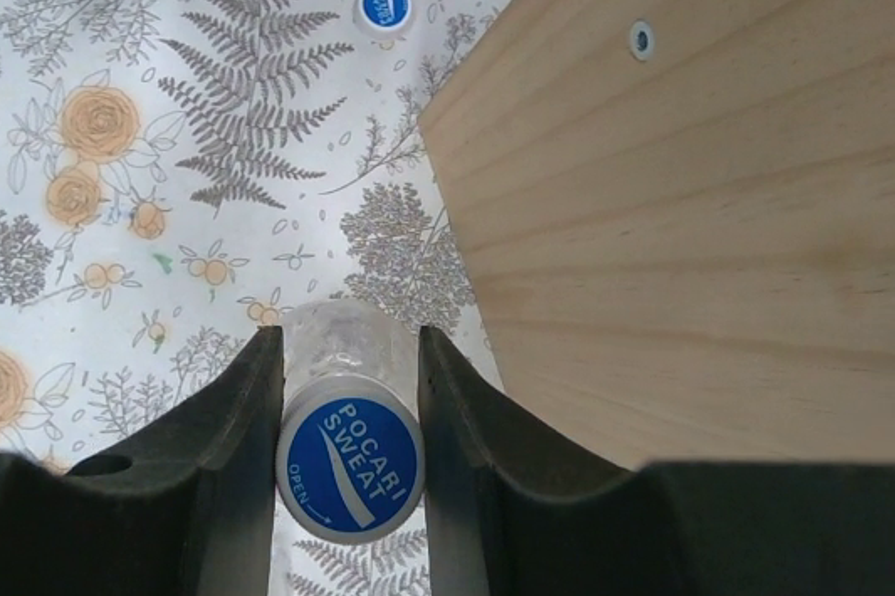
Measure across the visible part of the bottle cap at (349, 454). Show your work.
Real size ≈ 3.1 cm
Opposite edges: (349, 375), (349, 543)
Apparent size = 543 - 375 = 168 px
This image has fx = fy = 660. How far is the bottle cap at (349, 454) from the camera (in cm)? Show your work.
Depth = focal length · real size / apparent size = 660 · 3.1 / 168 = 12.2 cm
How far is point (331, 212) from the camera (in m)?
0.36
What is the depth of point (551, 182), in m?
0.23
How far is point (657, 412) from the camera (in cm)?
20.8
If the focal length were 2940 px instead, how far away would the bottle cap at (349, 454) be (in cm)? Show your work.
Depth = focal length · real size / apparent size = 2940 · 3.1 / 168 = 54.2 cm
